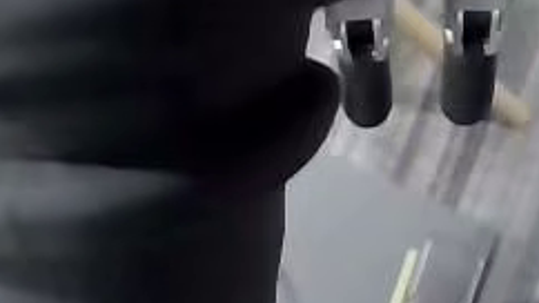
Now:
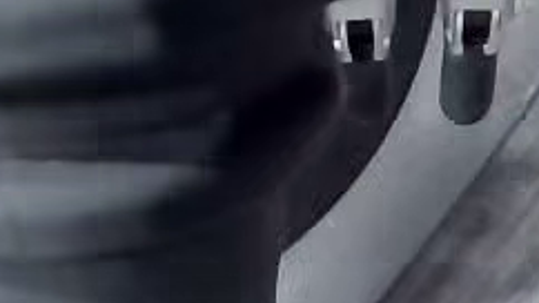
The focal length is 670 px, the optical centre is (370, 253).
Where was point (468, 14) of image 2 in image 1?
on the gripper
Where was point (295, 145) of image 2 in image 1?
on the gripper
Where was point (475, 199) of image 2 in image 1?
out of view
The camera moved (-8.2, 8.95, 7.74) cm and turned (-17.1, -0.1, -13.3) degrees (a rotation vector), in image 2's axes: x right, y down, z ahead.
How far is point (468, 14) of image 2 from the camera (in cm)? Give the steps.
Same point in image 1: it moves with the camera, so can't triangulate
Depth by eye ≈ 14.2 cm
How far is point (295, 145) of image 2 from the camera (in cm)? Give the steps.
Same point in image 1: it moves with the camera, so can't triangulate
Depth by eye ≈ 6.3 cm
